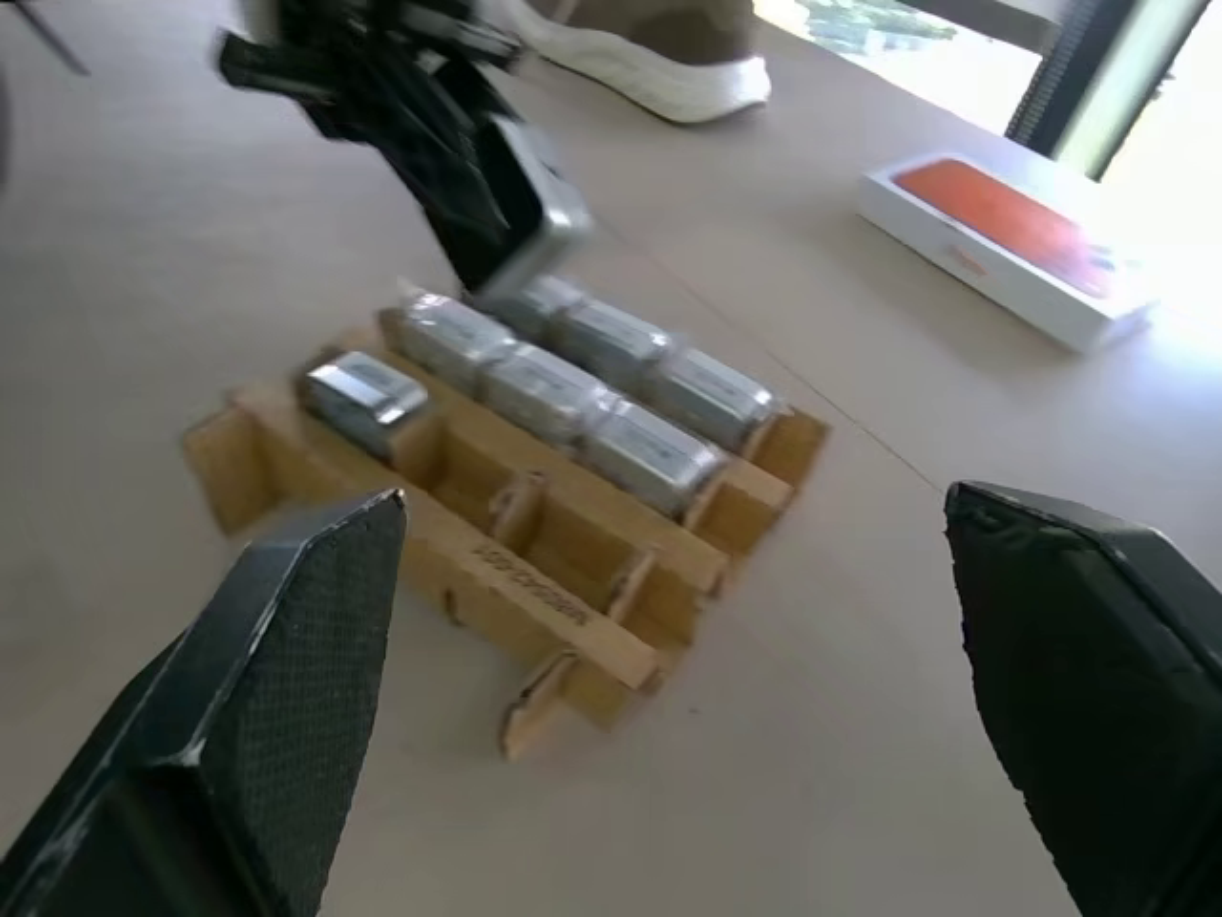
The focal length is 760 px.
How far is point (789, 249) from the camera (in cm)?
45.6
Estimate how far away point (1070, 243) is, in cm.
44.2
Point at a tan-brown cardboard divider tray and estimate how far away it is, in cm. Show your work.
Position in the image: (503, 545)
Endpoints: (318, 355), (688, 645)
Span in the image = √((688 − 318)² + (645 − 355)²) = 470 px
True span ≈ 17.2 cm
Depth = focal length × true span / span in the image = 760 × 17.2 / 470 = 27.8 cm
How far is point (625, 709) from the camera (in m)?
0.245
